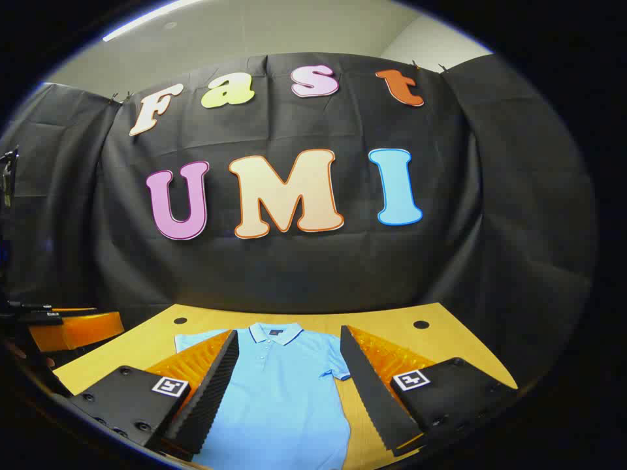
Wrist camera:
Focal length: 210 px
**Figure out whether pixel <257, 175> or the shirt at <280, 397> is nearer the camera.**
The shirt at <280, 397> is nearer.

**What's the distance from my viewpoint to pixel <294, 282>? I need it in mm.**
Roughly 680 mm.

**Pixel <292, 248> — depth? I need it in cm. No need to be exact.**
67 cm from the camera.

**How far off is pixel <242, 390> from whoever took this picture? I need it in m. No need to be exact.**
It's roughly 0.32 m from the lens.

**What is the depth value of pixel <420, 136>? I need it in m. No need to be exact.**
0.67 m or so.

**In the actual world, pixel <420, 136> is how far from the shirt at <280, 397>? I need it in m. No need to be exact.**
1.03 m or so.

